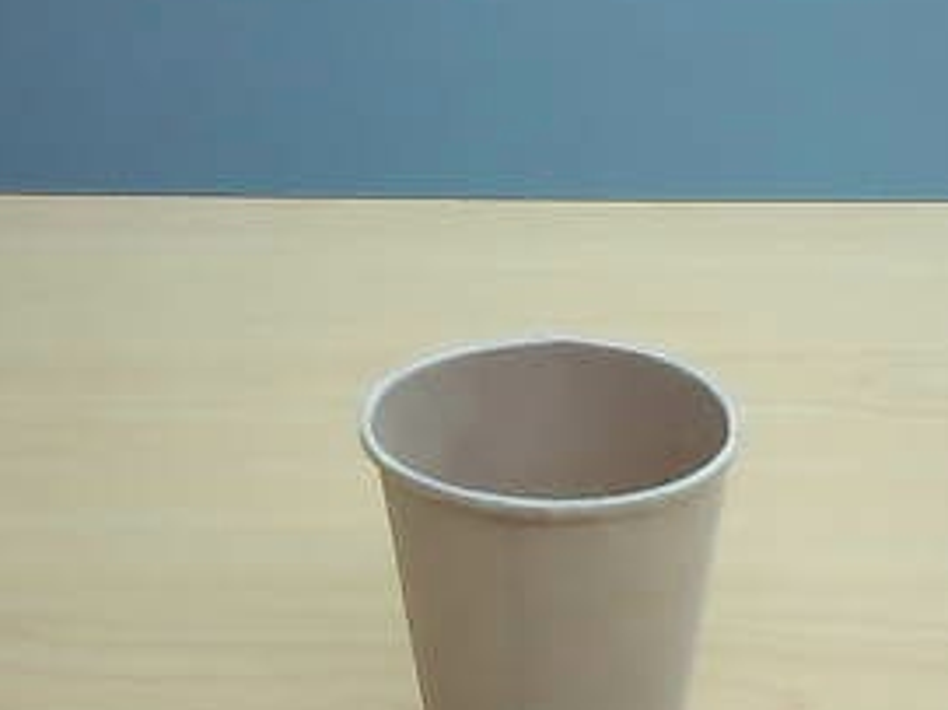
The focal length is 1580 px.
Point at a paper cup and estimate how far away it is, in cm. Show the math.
Pixel: (554, 592)
Endpoints: (404, 601), (704, 601)
Apparent size = 704 - 404 = 300 px
Physical size ≈ 5.9 cm
Depth = focal length · physical size / apparent size = 1580 · 5.9 / 300 = 31.1 cm
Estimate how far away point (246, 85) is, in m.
0.698
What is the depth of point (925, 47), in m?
0.696
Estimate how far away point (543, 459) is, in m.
0.347
